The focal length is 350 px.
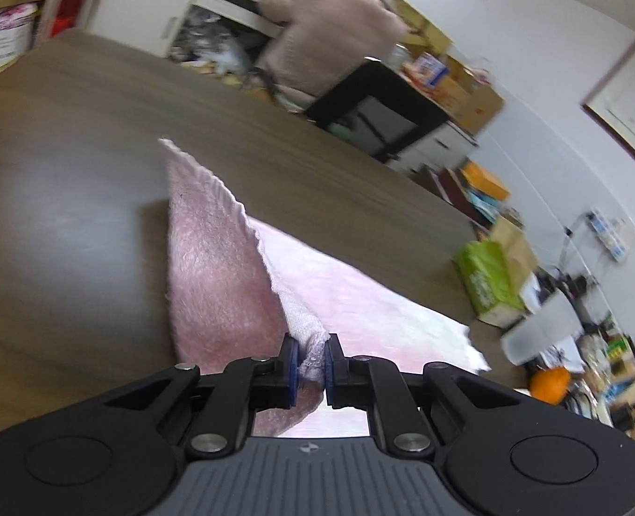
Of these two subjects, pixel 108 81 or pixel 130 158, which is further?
pixel 108 81

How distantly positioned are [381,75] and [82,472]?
3.066 feet

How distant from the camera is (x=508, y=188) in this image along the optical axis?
163.6 cm

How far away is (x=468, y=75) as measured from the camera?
5.552 ft

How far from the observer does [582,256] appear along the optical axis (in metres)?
1.186

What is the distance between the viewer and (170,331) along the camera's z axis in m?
0.231

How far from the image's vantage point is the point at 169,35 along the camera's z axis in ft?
3.846

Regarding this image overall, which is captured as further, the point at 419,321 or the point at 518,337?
the point at 518,337

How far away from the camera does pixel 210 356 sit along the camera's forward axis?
0.215 metres

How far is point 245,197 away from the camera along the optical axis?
1.240ft

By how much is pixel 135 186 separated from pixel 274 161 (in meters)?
0.215

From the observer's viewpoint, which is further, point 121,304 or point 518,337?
point 518,337

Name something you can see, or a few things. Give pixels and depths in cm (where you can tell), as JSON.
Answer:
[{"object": "black chair", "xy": [376, 106], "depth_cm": 92.8}, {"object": "towel", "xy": [217, 269]}]

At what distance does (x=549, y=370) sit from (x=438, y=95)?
72.24 inches

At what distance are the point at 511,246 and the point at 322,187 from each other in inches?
13.64

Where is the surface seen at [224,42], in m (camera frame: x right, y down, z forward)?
(-0.423, -0.987, 1.330)

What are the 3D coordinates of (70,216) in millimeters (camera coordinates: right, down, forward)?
(-200, -34, 229)

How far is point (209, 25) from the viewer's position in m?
1.233
